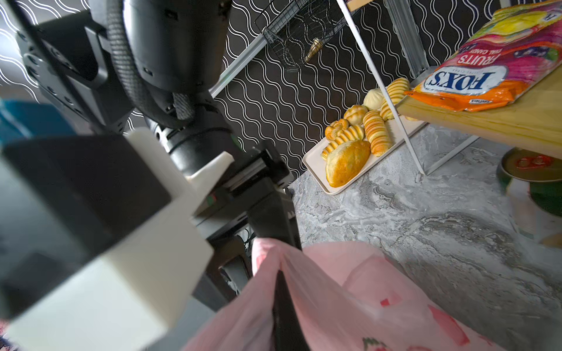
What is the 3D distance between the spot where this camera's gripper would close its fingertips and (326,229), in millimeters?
412

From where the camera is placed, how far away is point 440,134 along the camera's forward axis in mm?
435

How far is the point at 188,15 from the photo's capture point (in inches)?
3.73

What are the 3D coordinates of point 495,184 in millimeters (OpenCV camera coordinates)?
(358, 21, 312)

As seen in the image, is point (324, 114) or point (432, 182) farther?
point (324, 114)

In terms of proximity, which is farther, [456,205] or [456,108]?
[456,205]

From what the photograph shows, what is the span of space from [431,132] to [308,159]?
1.174 feet

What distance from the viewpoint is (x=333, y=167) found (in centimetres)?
52.7

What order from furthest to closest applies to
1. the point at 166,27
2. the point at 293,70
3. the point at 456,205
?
1. the point at 293,70
2. the point at 456,205
3. the point at 166,27

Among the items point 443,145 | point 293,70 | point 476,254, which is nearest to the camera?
point 476,254

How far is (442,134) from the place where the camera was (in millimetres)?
433

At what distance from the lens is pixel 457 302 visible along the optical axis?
25.8 cm

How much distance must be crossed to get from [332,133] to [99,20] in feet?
2.059

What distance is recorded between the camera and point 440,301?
10.59 inches

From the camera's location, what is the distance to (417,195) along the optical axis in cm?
38.3

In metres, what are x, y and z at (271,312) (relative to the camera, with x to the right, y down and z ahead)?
(0.000, 0.046, 0.068)

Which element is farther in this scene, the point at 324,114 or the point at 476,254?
the point at 324,114

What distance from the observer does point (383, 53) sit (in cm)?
65.8

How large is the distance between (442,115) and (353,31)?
16.3 centimetres

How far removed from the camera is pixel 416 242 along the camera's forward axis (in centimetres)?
33.2

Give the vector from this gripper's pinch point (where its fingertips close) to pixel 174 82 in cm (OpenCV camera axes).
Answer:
(-5.7, -10.0, 2.4)

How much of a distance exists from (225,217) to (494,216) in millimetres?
398

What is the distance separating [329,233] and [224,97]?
1.587 feet

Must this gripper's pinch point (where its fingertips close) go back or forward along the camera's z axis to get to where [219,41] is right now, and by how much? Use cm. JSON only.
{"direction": "forward", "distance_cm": 2.0}

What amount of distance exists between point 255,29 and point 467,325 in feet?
2.311

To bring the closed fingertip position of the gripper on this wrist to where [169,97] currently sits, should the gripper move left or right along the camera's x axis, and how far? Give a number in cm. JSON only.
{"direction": "left", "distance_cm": 6.9}

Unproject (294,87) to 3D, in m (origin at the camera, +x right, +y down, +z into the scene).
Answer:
(0.076, -0.258, 0.647)
